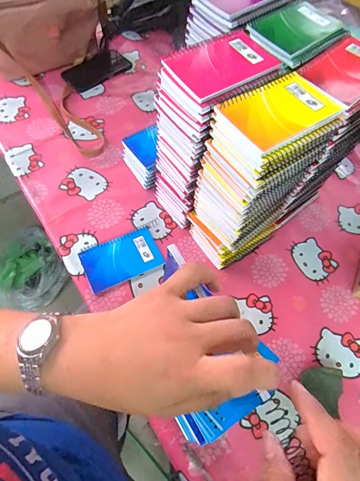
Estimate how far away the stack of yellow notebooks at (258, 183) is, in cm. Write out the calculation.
Edge pixels: (302, 76), (199, 246)
Actual size ≈ 30.3 cm
Apparent size = √((302 - 199)² + (246 - 76)²) = 199 px
Focal length ≈ 330 px
Distance = focal length · actual size / apparent size = 330 · 30.3 / 199 = 50.2 cm
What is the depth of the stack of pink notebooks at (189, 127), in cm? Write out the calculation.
Edge pixels: (258, 44), (158, 201)
Actual size ≈ 30.1 cm
Apparent size = √((258 - 158)² + (201 - 44)²) = 186 px
Distance = focal length · actual size / apparent size = 330 · 30.1 / 186 = 53.4 cm
